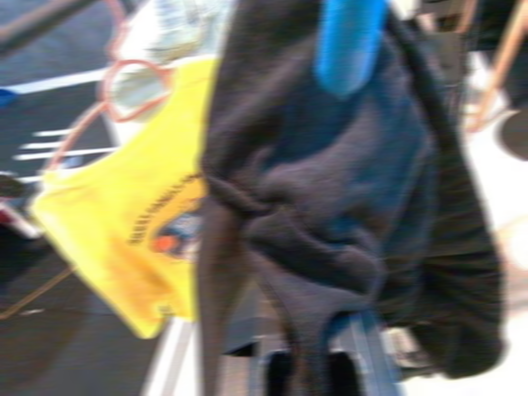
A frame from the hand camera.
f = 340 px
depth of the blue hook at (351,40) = 64 mm.
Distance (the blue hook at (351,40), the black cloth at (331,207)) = 33 mm.
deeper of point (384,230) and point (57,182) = Point (57,182).
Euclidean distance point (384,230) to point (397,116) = 29 mm.
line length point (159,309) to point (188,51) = 404 mm.
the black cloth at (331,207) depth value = 71 mm.
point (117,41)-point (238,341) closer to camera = Point (238,341).
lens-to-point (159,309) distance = 523 mm.
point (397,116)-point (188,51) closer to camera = Point (397,116).
